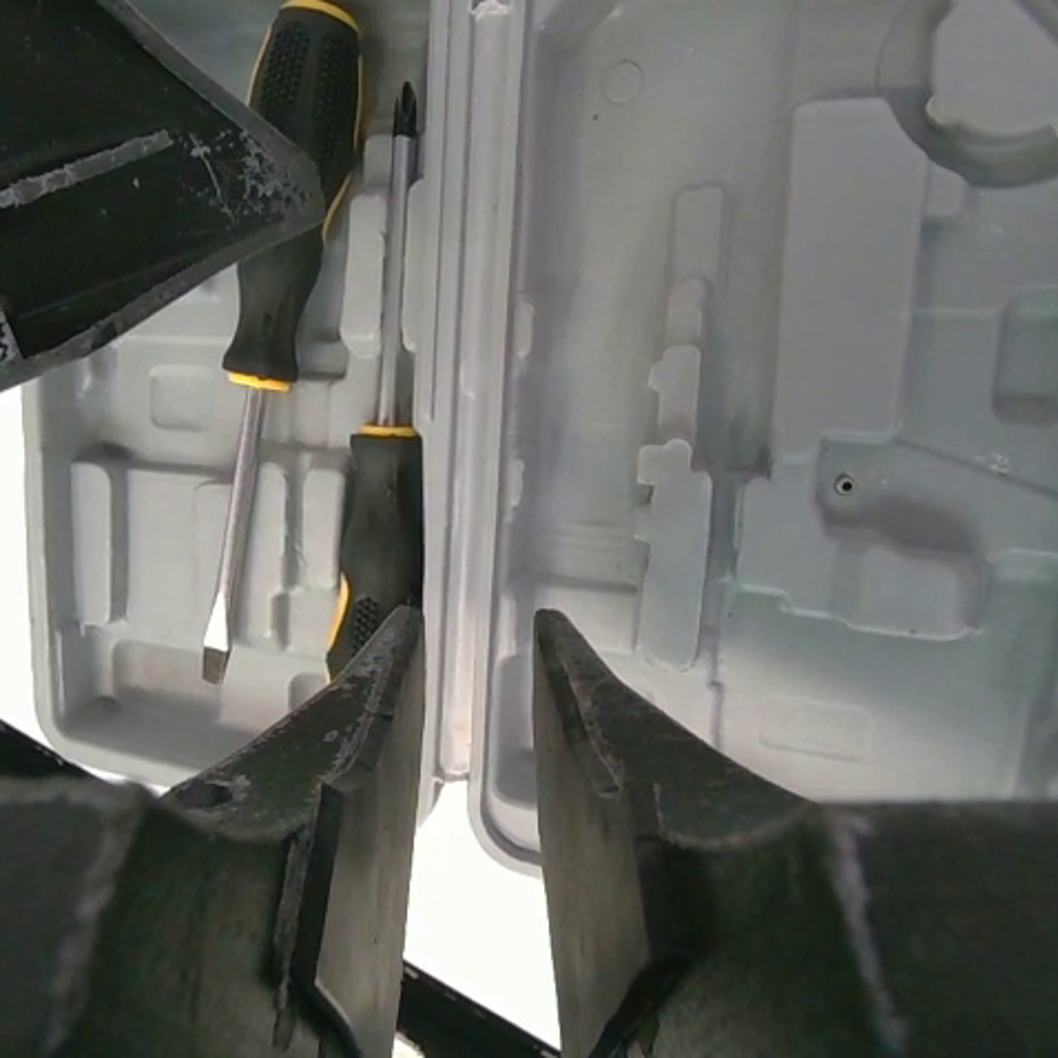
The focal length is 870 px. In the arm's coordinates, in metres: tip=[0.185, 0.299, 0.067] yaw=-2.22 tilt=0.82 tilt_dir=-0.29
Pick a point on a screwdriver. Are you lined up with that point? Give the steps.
Screwdriver: pixel (306, 89)
Spot straight below the gripper: (556, 569)
Gap right in the picture ≈ -0.053 m
Gap up in the picture ≈ 0.104 m
Picture right, in the arm's axes = (cos(yaw), sin(yaw)) = (cos(-2.22), sin(-2.22)) = (-0.605, -0.797)
Picture up, in the arm's axes = (-sin(yaw), cos(yaw)) = (0.797, -0.605)
Move = gap right × picture right + gap up × picture up = -0.053 × (-0.605, -0.797) + 0.104 × (0.797, -0.605) = (0.115, -0.021) m
Target = tip + move = (0.185, 0.299) + (0.115, -0.021) = (0.300, 0.278) m
Length of the move = √(0.115² + (-0.021)²) = 0.117 m
Lined up (within 0.02 m)? 0.117 ≥ 0.02, so no
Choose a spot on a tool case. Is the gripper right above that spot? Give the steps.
Tool case: pixel (797, 317)
Spot straight below the gripper: (556, 569)
Gap right in the picture ≈ 0.050 m
Gap up in the picture ≈ 0.054 m
Picture right, in the arm's axes = (cos(yaw), sin(yaw)) = (cos(-2.22), sin(-2.22)) = (-0.605, -0.797)
Picture up, in the arm's axes = (-sin(yaw), cos(yaw)) = (0.797, -0.605)
Move = gap right × picture right + gap up × picture up = 0.050 × (-0.605, -0.797) + 0.054 × (0.797, -0.605) = (0.013, -0.073) m
Target = tip + move = (0.185, 0.299) + (0.013, -0.073) = (0.198, 0.226) m
Length of the move = √(0.013² + (-0.073)²) = 0.074 m
Lined up (within 0.02 m)? 0.074 ≥ 0.02, so no
